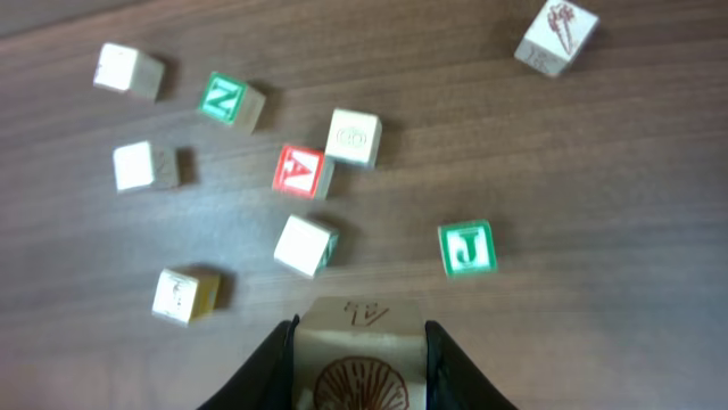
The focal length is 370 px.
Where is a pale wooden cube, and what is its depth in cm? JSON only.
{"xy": [564, 24], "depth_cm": 21.6}
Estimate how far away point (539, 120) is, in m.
0.246
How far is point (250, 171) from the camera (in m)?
0.282
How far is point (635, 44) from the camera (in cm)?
23.8
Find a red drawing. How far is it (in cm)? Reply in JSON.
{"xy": [360, 385], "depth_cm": 8.1}
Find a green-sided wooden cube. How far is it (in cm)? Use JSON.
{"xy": [466, 238], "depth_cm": 22.3}
